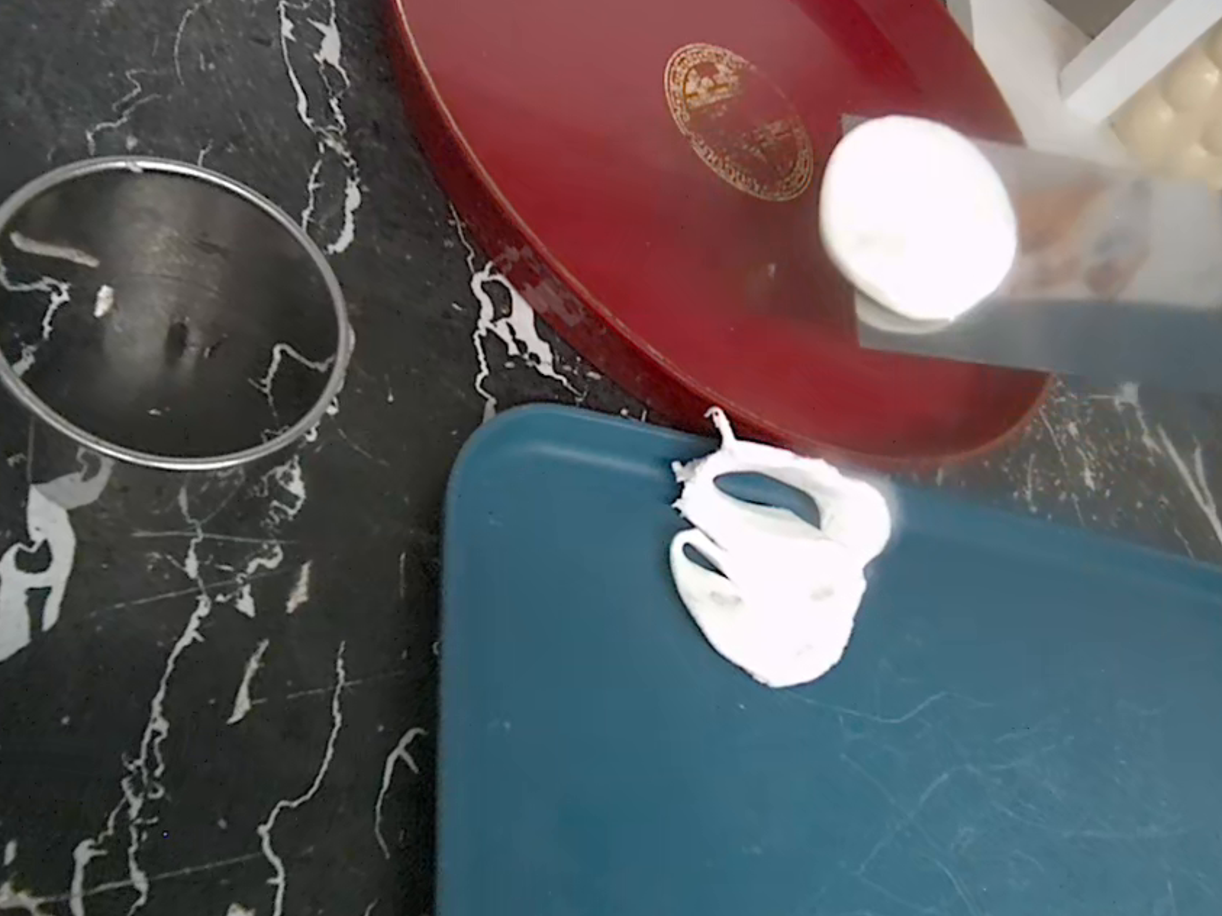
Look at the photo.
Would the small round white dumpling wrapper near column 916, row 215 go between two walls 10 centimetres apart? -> Yes
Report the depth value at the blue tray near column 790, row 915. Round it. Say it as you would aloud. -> Twenty-five centimetres
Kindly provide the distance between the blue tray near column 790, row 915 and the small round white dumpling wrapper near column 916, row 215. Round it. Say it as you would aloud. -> Eighteen centimetres
